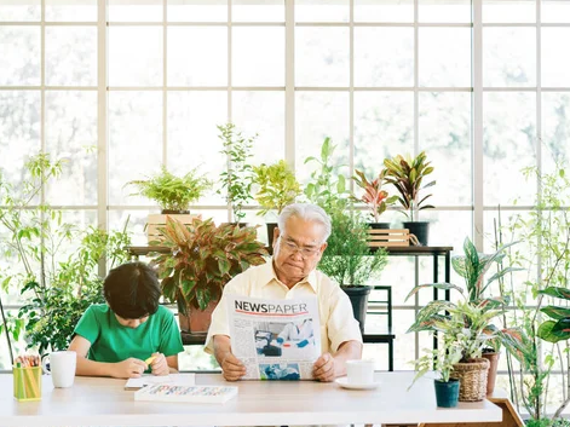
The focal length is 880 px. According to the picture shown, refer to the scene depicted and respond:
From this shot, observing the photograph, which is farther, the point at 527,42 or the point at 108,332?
the point at 527,42

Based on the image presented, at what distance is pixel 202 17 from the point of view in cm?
508

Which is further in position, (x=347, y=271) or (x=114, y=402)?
(x=347, y=271)

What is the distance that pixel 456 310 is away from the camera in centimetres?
298

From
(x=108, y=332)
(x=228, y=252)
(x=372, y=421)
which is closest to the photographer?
(x=372, y=421)

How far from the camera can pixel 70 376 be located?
3071 millimetres

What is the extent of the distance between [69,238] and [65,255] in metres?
0.12

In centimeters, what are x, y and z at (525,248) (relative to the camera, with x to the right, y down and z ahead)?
(139, 20, 506)

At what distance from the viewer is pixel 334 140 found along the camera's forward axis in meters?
5.11

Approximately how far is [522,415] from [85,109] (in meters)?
3.12

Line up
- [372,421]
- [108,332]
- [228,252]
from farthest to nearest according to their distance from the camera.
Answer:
[228,252] > [108,332] > [372,421]

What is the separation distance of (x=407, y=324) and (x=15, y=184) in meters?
2.40

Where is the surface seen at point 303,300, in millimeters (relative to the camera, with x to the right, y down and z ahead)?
(63, 302, 3050)

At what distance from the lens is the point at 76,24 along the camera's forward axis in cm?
505

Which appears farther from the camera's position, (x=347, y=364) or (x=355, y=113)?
(x=355, y=113)

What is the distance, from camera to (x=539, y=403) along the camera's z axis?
15.5ft

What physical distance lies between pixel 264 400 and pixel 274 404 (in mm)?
67

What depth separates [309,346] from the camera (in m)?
3.13

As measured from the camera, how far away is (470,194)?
5.13m

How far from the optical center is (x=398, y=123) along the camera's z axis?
5.11 metres

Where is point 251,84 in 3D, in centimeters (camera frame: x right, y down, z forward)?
(-20, -75, 511)

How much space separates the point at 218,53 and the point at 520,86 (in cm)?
177

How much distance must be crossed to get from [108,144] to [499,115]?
7.46 feet
